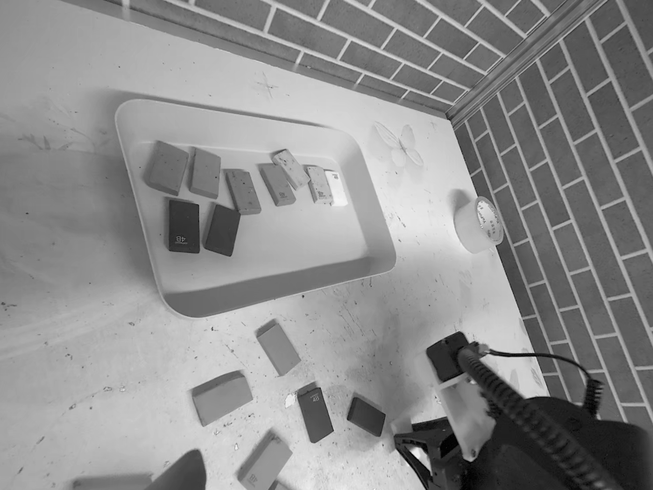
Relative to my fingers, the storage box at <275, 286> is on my left.
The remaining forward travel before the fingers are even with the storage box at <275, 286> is 226 millimetres.
